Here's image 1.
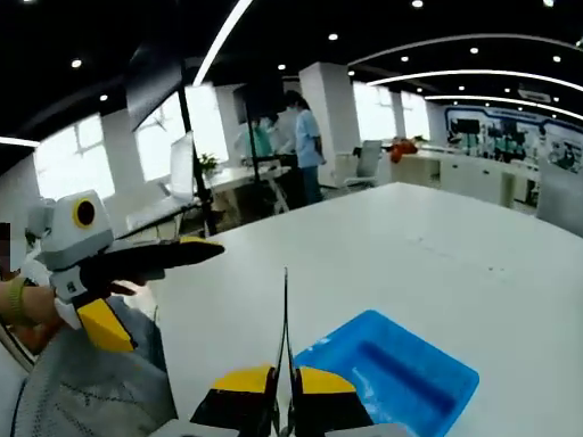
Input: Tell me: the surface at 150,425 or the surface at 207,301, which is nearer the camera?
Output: surface at 150,425
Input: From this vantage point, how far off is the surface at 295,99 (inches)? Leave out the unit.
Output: 87.4
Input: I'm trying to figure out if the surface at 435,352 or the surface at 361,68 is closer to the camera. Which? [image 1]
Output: surface at 435,352
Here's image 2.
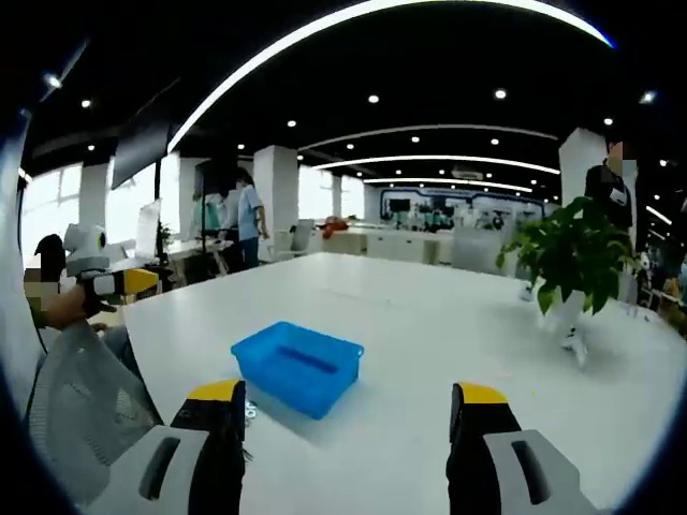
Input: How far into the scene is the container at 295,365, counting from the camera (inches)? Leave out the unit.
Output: 13.1
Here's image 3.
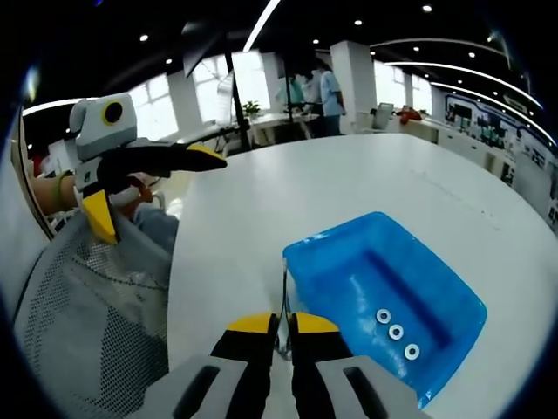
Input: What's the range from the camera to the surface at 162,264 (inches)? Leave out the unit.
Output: 8.9
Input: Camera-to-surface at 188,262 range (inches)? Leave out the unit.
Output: 9.2
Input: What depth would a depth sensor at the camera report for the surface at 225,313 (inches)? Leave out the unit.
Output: 6.6
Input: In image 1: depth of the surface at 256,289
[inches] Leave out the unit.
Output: 17.2
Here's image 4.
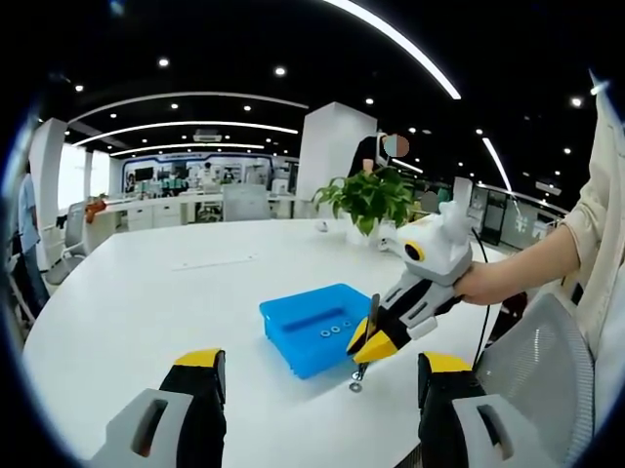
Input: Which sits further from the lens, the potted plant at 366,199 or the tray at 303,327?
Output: potted plant
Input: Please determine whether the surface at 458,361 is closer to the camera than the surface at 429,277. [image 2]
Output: Yes
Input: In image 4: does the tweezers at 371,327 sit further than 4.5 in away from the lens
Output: Yes
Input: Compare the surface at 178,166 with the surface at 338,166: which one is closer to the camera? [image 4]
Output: surface at 338,166
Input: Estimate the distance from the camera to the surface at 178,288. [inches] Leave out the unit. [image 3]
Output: 7.8
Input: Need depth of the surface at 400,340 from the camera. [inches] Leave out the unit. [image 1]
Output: 8.9
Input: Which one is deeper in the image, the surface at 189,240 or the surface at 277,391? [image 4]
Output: surface at 189,240
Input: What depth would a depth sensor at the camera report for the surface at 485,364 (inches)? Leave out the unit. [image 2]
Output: 13.0
